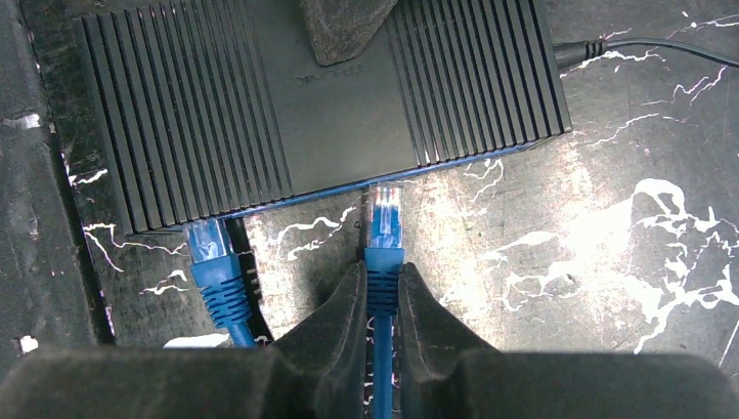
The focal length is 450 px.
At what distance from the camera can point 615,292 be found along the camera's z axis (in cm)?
16.2

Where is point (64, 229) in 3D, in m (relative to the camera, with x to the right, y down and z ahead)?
(-0.107, 0.007, 0.159)

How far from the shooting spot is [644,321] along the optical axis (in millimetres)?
163

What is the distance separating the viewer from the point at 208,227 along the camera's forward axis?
0.144 m

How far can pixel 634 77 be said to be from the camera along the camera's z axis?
0.542ft

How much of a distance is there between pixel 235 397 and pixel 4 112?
0.592ft

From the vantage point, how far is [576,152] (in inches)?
6.44

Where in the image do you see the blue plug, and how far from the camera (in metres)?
(384,222), 0.146 metres

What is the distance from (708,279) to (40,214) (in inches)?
9.75

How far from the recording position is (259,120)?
0.136 meters

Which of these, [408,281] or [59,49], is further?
[59,49]

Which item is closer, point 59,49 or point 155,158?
point 155,158

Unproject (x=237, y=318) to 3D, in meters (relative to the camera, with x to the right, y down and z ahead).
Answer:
(-0.043, 0.036, 0.148)

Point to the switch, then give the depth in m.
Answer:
(210, 99), 0.136 m

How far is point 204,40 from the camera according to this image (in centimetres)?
13.8

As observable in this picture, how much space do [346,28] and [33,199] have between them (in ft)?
0.411

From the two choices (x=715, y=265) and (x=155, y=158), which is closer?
(x=155, y=158)

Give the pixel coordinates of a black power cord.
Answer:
[689,50]

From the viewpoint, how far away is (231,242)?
15.8 cm

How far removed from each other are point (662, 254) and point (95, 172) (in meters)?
0.210
